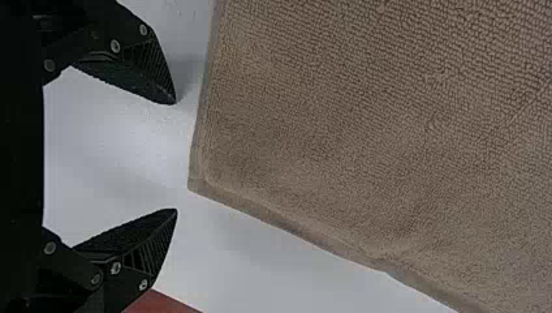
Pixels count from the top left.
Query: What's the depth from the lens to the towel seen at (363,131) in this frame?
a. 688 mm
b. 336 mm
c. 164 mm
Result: c.
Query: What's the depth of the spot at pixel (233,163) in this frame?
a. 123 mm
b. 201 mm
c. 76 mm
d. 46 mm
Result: b.
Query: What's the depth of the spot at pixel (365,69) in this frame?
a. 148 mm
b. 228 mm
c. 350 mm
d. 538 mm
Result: a.
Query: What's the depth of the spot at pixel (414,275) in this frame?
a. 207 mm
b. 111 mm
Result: a.
